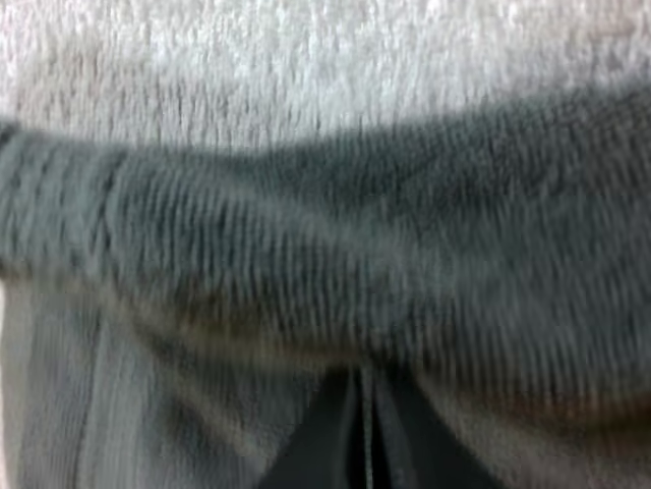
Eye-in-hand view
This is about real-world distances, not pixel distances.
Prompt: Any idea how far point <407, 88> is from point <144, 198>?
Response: 0.065m

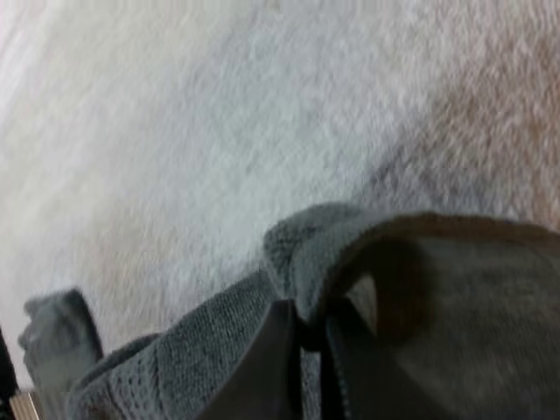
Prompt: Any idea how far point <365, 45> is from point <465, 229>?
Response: 0.094m

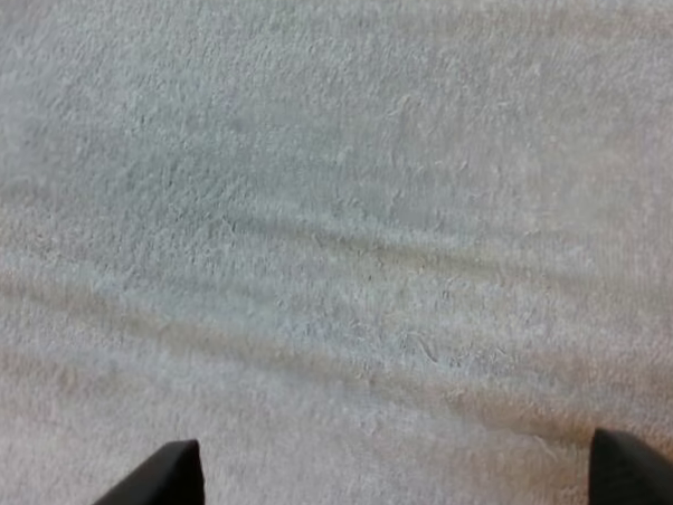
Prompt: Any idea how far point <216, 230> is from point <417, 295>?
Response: 0.110m

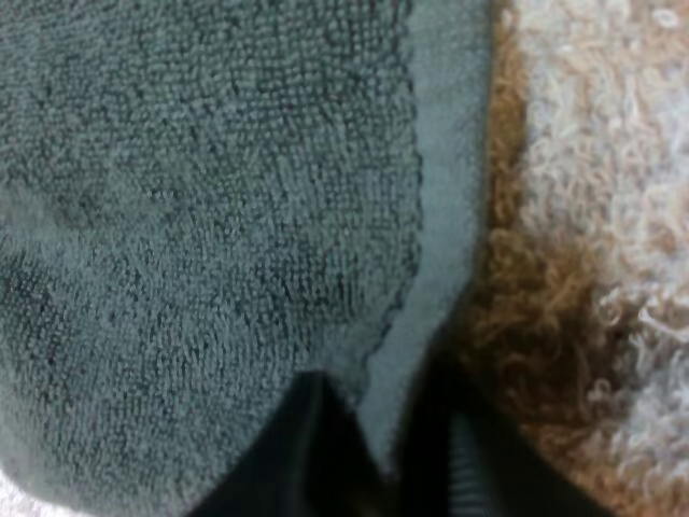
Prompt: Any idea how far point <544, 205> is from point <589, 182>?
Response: 0.008m

